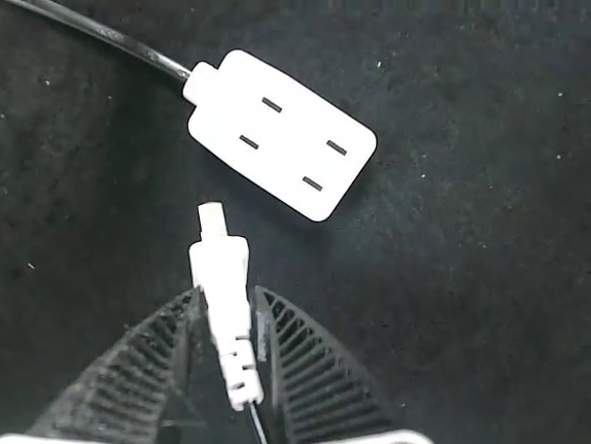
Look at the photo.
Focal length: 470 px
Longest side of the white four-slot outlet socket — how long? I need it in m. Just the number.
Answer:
0.055
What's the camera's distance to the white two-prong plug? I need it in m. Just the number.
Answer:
0.123
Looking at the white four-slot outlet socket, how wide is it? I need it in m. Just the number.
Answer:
0.030
